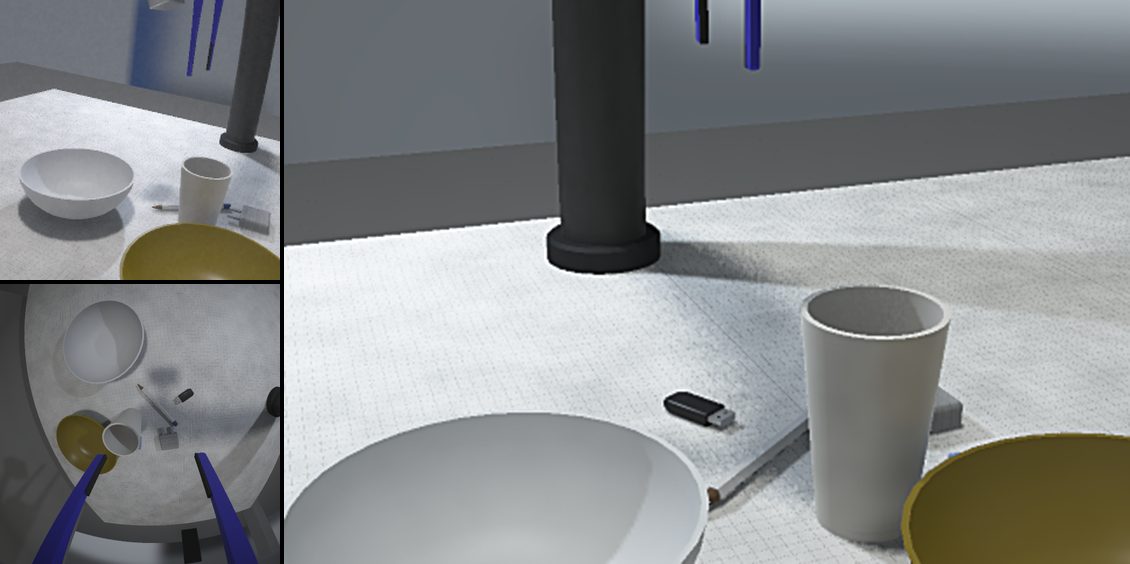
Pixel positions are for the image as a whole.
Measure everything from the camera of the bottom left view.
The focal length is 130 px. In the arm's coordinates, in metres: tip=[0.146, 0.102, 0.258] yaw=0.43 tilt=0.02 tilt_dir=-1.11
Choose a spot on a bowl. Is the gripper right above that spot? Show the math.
Bowl: at (103, 341)
Going straight down, the gripper lands at: (156, 394)
Gap right in the image ≈ -0.109 m
Gap up in the image ≈ 0.129 m
Image right, in the arm's axes = (cos(yaw), sin(yaw)) = (cos(0.43), sin(0.43)) = (0.909, 0.417)
Image up, in the arm's axes = (-sin(yaw), cos(yaw)) = (-0.417, 0.909)
Move = gap right · image right + gap up · image up = -0.109 · (0.909, 0.417) + 0.129 · (-0.417, 0.909) = (-0.153, 0.072) m
Goal = tip + move = (0.146, 0.102) + (-0.153, 0.072) = (-0.007, 0.174) m
Distance to move = √((-0.153)² + 0.072²) = 0.169 m
Lined up (within 0.02 m)? 0.169 ≥ 0.02, so no
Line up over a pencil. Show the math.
Pencil: at (158, 405)
Going straight down, the gripper lands at: (156, 394)
Gap right in the image ≈ 0.003 m
Gap up in the image ≈ -0.024 m
Image right, in the arm's axes = (cos(yaw), sin(yaw)) = (cos(0.43), sin(0.43)) = (0.909, 0.417)
Image up, in the arm's axes = (-sin(yaw), cos(yaw)) = (-0.417, 0.909)
Move = gap right · image right + gap up · image up = 0.003 · (0.909, 0.417) + (-0.024) · (-0.417, 0.909) = (0.013, -0.021) m
Goal = tip + move = (0.146, 0.102) + (0.013, -0.021) = (0.159, 0.081) m
Distance to move = √(0.013² + (-0.021)²) = 0.025 m
Already lined up (within 0.02 m)? 0.025 ≥ 0.02, so no
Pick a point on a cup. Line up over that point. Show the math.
Cup: at (123, 435)
Going straight down, the gripper lands at: (156, 394)
Gap right in the image ≈ -0.072 m
Gap up in the image ≈ -0.074 m
Image right, in the arm's axes = (cos(yaw), sin(yaw)) = (cos(0.43), sin(0.43)) = (0.909, 0.417)
Image up, in the arm's axes = (-sin(yaw), cos(yaw)) = (-0.417, 0.909)
Move = gap right · image right + gap up · image up = -0.072 · (0.909, 0.417) + (-0.074) · (-0.417, 0.909) = (-0.035, -0.097) m
Goal = tip + move = (0.146, 0.102) + (-0.035, -0.097) = (0.111, 0.005) m
Distance to move = √((-0.035)² + (-0.097)²) = 0.103 m
Already lined up (within 0.02 m)? 0.103 ≥ 0.02, so no
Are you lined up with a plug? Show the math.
Plug: at (184, 396)
Going straight down, the gripper lands at: (156, 394)
Gap right in the image ≈ 0.062 m
Gap up in the image ≈ -0.004 m
Image right, in the arm's axes = (cos(yaw), sin(yaw)) = (cos(0.43), sin(0.43)) = (0.909, 0.417)
Image up, in the arm's axes = (-sin(yaw), cos(yaw)) = (-0.417, 0.909)
Move = gap right · image right + gap up · image up = 0.062 · (0.909, 0.417) + (-0.004) · (-0.417, 0.909) = (0.058, 0.022) m
Goal = tip + move = (0.146, 0.102) + (0.058, 0.022) = (0.204, 0.124) m
Distance to move = √(0.058² + 0.022²) = 0.062 m
Lined up (within 0.02 m)? 0.062 ≥ 0.02, so no
